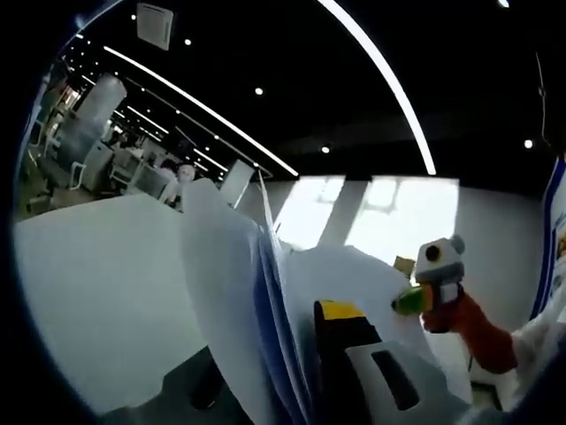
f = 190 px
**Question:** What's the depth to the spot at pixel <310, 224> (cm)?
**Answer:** 406.0

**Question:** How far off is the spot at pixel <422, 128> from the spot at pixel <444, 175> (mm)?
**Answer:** 1224

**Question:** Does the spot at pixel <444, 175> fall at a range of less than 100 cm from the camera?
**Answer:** no

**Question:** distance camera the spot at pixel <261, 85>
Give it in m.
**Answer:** 2.558

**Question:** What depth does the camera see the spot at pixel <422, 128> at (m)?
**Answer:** 1.637

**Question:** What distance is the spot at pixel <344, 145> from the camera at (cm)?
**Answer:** 329.4

